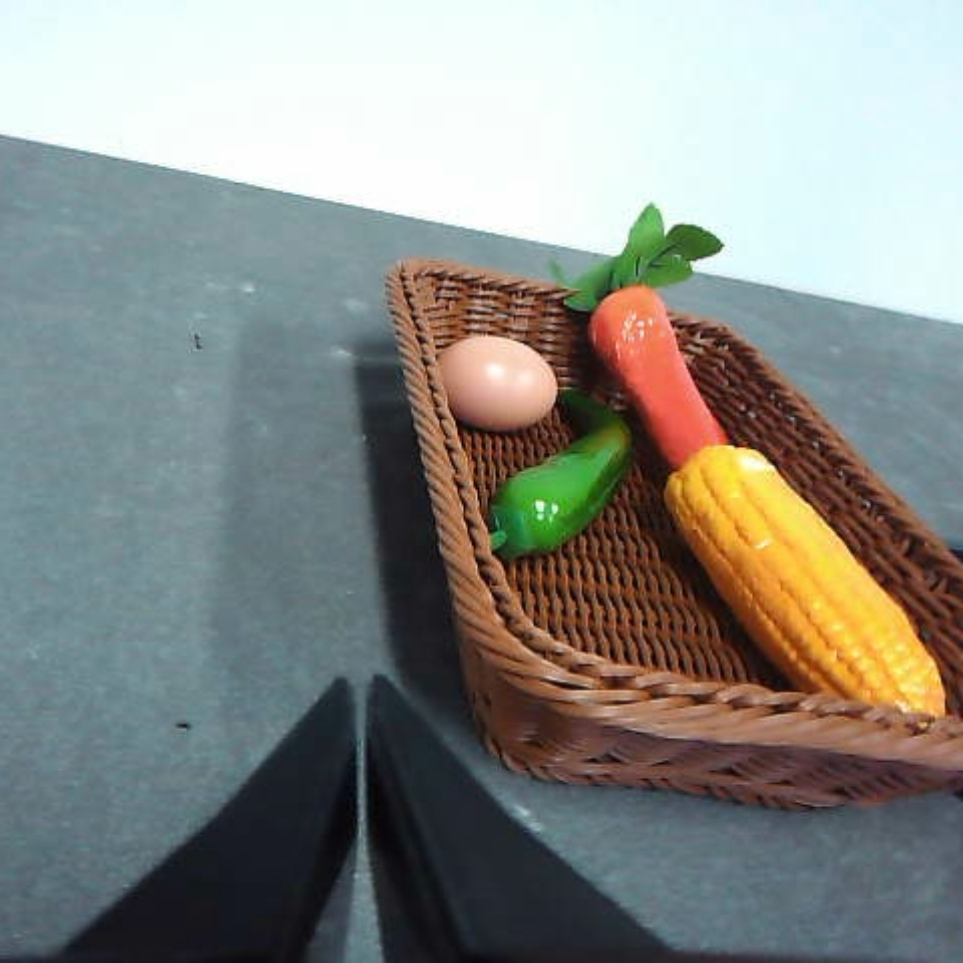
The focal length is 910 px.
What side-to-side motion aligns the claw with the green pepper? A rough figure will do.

75 mm right

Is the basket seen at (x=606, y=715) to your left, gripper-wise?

no

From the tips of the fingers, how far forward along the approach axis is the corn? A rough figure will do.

approximately 179 mm

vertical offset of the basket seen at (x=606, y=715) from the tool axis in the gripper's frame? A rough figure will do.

59 mm down

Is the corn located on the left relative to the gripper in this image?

no

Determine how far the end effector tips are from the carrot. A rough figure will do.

approximately 340 mm

